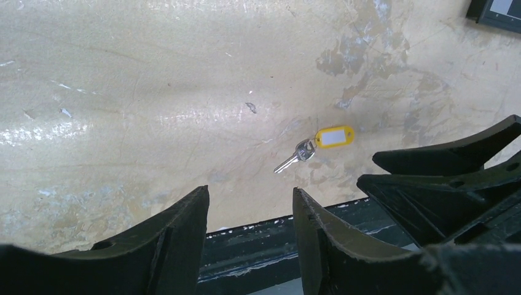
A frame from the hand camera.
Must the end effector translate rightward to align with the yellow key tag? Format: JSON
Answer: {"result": true}
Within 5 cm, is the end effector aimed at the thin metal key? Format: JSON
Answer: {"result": false}
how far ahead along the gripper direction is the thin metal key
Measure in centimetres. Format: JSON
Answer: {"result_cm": 11.9}
